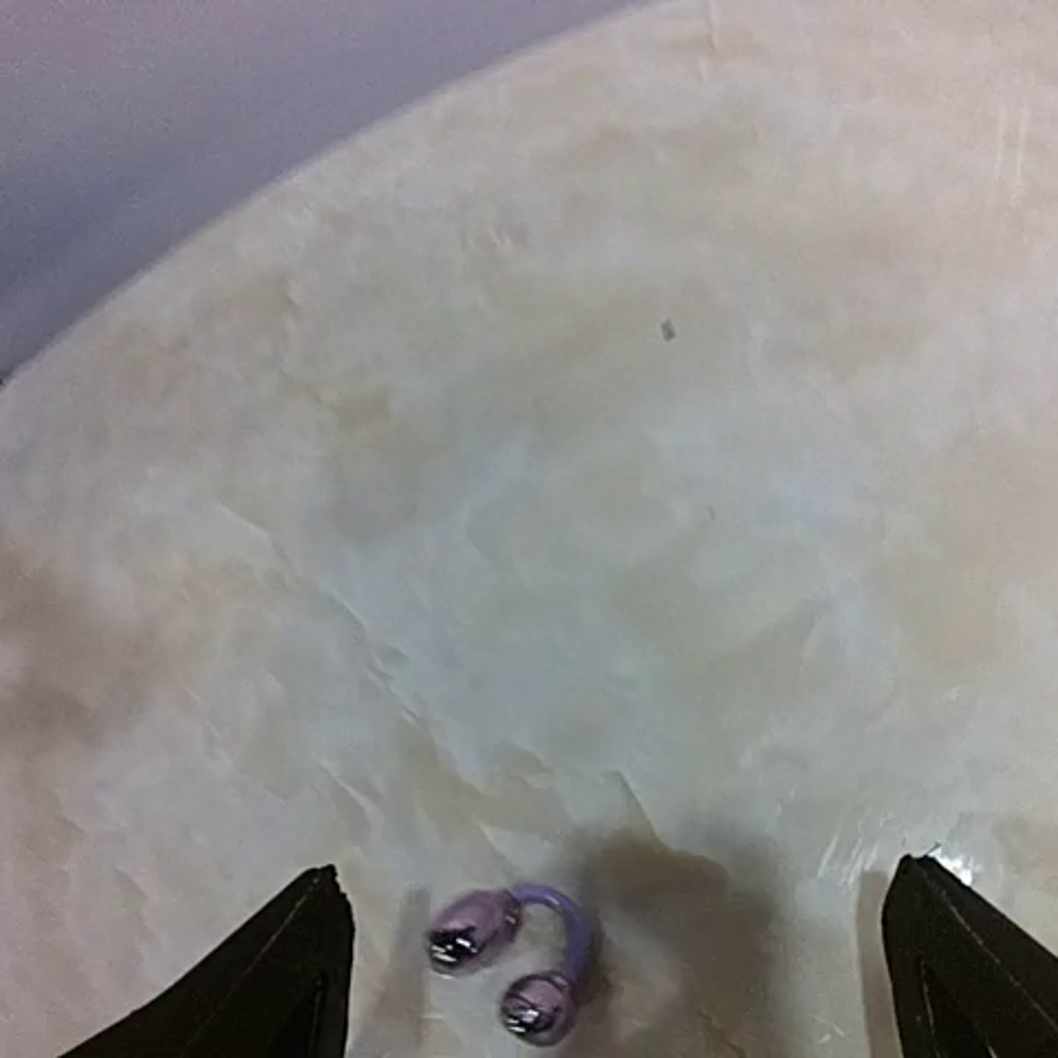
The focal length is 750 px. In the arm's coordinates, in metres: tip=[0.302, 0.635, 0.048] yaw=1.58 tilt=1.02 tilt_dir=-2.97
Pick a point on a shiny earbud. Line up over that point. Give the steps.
Shiny earbud: at (477, 926)
Spot straight below the gripper: (661, 920)
Error right in the picture ~ -0.029 m
Error up in the picture ~ -0.002 m
Picture right, in the arm's axes = (cos(yaw), sin(yaw)) = (cos(1.58), sin(1.58)) = (-0.009, 1.000)
Picture up, in the arm's axes = (-sin(yaw), cos(yaw)) = (-1.000, -0.009)
Move = error right * picture right + error up * picture up = -0.029 * (-0.009, 1.000) + (-0.002) * (-1.000, -0.009) = (0.002, -0.029) m
Target = tip + move = (0.302, 0.635) + (0.002, -0.029) = (0.304, 0.606) m
Distance to move = sqrt(0.002**2 + (-0.029)**2) = 0.029 m
Lined up before moving (within 0.02 m)? 0.029 >= 0.02, so no
